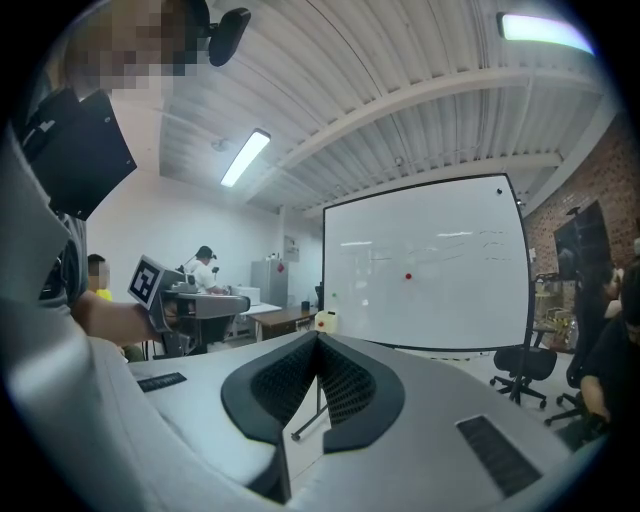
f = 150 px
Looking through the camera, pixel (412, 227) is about 31.4 inches away.
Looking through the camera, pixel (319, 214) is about 161.0 inches away.
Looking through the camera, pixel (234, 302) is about 7.7 inches away.
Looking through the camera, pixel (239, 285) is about 119.6 inches away.
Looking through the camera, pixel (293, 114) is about 58.6 inches away.
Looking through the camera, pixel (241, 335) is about 111.9 inches away.
